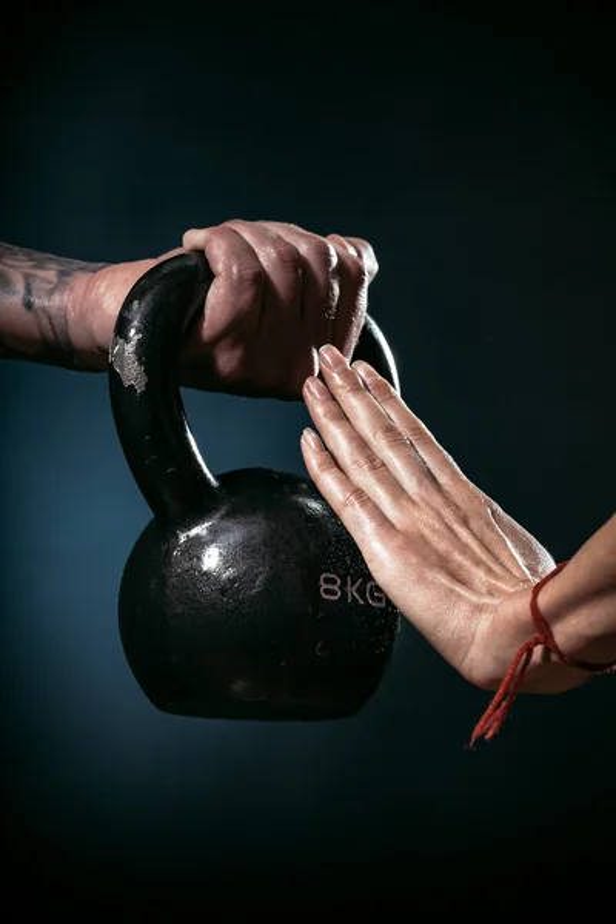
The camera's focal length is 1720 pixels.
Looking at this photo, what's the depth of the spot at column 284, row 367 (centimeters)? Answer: Approximately 88.9 cm.
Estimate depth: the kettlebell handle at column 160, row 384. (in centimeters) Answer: 83.9 cm or so.
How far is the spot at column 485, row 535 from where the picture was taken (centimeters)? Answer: Approximately 78.8 cm.
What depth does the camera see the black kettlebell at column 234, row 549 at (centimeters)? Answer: Roughly 82.5 cm from the viewpoint.
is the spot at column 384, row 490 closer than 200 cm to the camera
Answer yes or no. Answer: yes
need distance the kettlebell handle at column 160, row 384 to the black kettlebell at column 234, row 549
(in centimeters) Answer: 8.9 cm
